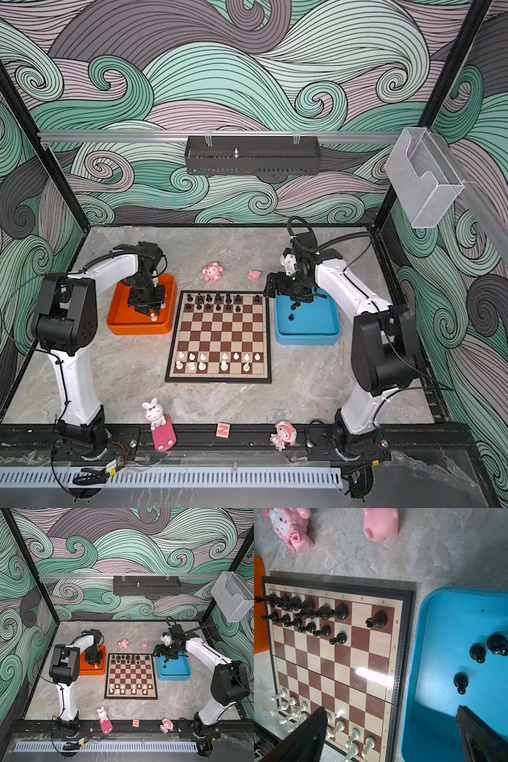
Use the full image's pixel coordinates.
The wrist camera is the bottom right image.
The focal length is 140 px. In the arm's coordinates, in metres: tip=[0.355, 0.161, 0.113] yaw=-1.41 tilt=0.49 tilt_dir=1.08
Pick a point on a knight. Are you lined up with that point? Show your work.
Knight: at (500, 645)
Going straight down, the gripper lands at: (410, 677)
Offset right in the picture: about 0.078 m
Offset up in the picture: about 0.032 m
Picture right, in the arm's axes = (cos(yaw), sin(yaw)) = (cos(-1.41), sin(-1.41)) = (0.160, -0.987)
Picture up, in the arm's axes = (-sin(yaw), cos(yaw)) = (0.987, 0.160)
Move = offset right * picture right + offset up * picture up = 0.078 * (0.160, -0.987) + 0.032 * (0.987, 0.160) = (0.044, -0.072) m
Goal = tip + move = (0.355, 0.161) + (0.044, -0.072) = (0.399, 0.089) m
Length of the move = sqrt(0.044^2 + (-0.072)^2) = 0.084 m
Lined up (within 0.02 m)? 0.084 >= 0.02, so no
